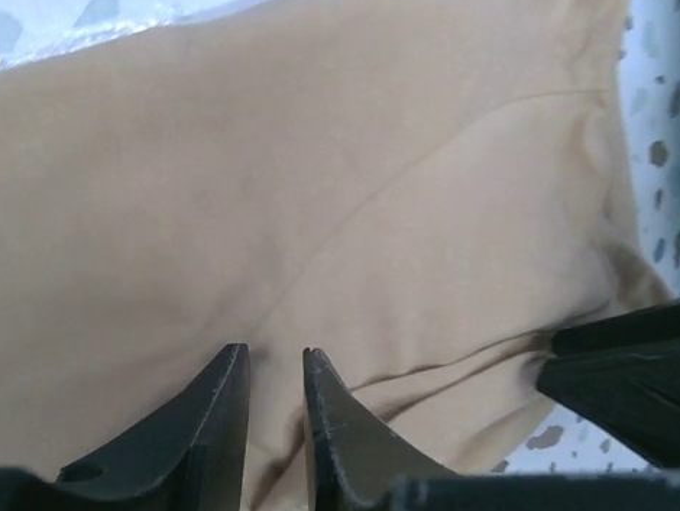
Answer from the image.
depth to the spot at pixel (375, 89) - 20.3 cm.
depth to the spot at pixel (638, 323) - 25.4 cm.
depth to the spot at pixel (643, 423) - 22.2 cm.
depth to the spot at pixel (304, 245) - 19.4 cm.
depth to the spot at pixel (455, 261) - 22.1 cm.
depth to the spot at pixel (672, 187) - 34.8 cm.
